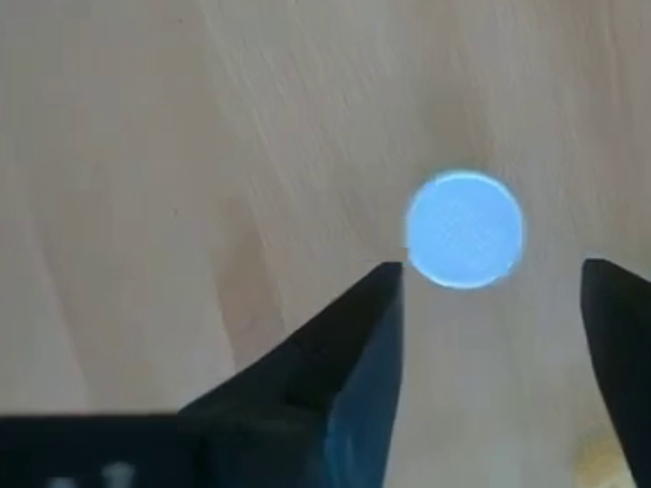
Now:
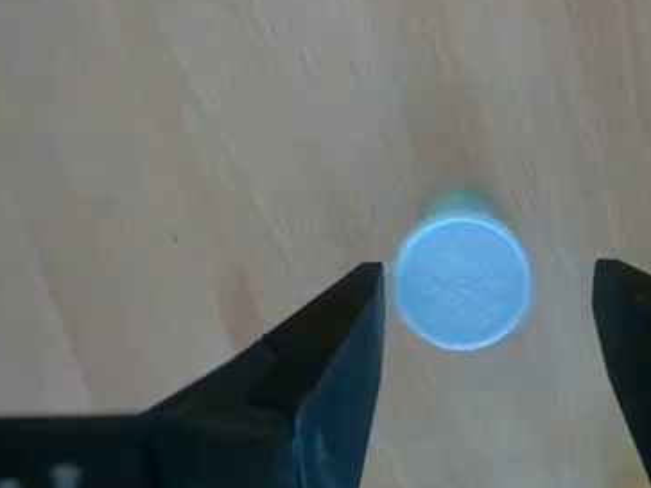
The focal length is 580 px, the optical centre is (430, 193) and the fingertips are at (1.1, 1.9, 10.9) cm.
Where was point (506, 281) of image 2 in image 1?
[503, 232]
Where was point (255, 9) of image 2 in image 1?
out of view
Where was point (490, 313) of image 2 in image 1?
[489, 260]
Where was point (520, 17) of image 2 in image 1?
[521, 19]
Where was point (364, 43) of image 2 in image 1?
[383, 33]
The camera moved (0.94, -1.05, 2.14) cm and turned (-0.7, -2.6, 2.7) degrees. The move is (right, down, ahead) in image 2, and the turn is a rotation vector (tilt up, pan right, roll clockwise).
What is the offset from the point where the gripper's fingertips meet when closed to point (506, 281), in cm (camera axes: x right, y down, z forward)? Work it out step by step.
In image 1: (503, 232)
Lens distortion: small
Corrected for the turn = (503, 232) rotated by (0.7, 2.6, -2.7) degrees = (531, 221)
Shift in y = 221 - 281 = -60 px
Pixels from centre = 221 - 193 = 28 px
Depth = (focal length × move down - pixels from centre × move ahead) / shift = (580 × (-1.05) - 28 × 2.14) / (-60) = (-609 - 59.92) / (-60) = -668.92 / (-60) = 11.1 cm
Right of the camera = (x - centre x) × depth / focal length = (506 - 430) × 11.1 / 580 = 1.5 cm
Down from the camera = (y - centre y) × depth / focal length = (281 - 193) × 11.1 / 580 = 1.7 cm
From the fingertips = (right, down, depth) - fingertips = (1.5, 1.7, 11.1) - (1.1, 1.9, 10.9) = (0.4, -0.2, 0.2) cm
Would closing now pinch that exact spot? yes
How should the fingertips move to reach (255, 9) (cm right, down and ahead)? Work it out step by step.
In image 1: out of view, so can't triangulate
Depth by eye ≈ 16.3 cm
Right of the camera = (x - centre x) × depth / focal length = (255 - 430) × 16.3 / 580 = -4.9 cm
Down from the camera = (y - centre y) × depth / focal length = (9 - 193) × 16.3 / 580 = -5.2 cm
From the fingertips = (right, down, depth) - fingertips = (-4.9, -5.2, 16.3) - (1.1, 1.9, 10.9) = (-6.0, -7.1, 5.4) cm
Would closing now pinch that exact spot? no
